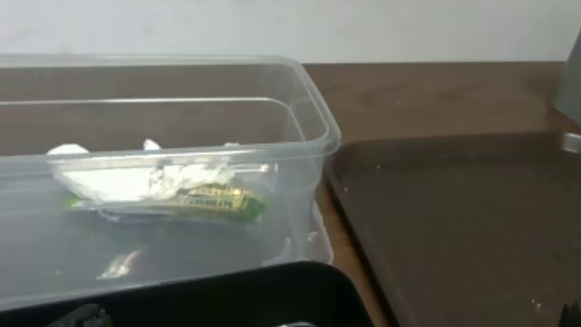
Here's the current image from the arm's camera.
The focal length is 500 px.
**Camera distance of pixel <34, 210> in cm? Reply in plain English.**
The scene depth at pixel <34, 210> is 26.7 cm.

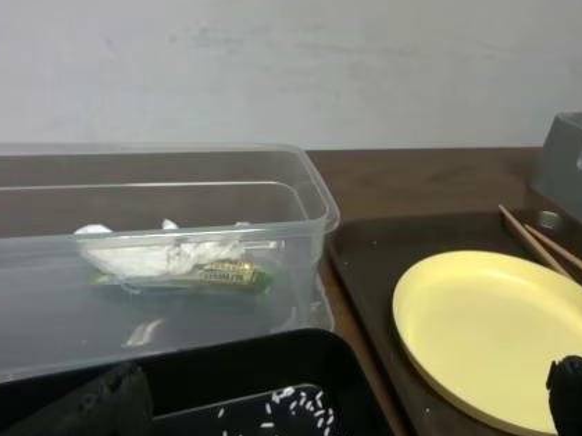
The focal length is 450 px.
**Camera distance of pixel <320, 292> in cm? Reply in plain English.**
The scene depth at pixel <320, 292> is 35.8 cm.

